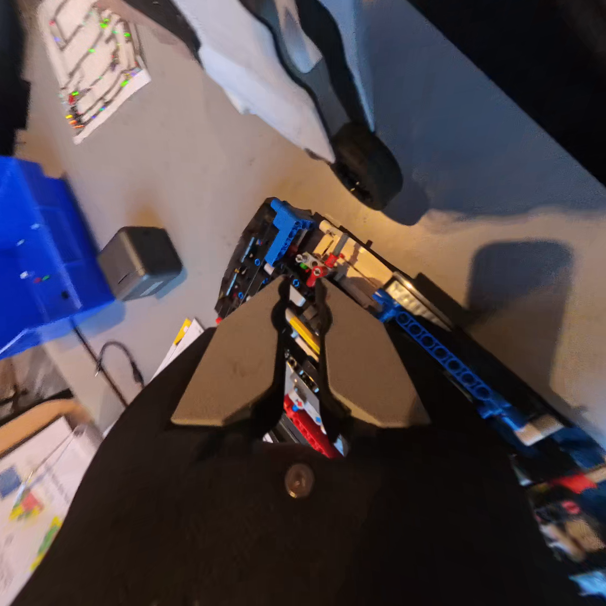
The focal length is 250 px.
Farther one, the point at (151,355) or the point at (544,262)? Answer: The point at (151,355).
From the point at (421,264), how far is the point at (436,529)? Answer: 165 millimeters.
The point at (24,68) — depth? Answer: 350 millimeters.
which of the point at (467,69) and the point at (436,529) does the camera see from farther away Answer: The point at (467,69).
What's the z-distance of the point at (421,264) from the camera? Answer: 182 millimeters.
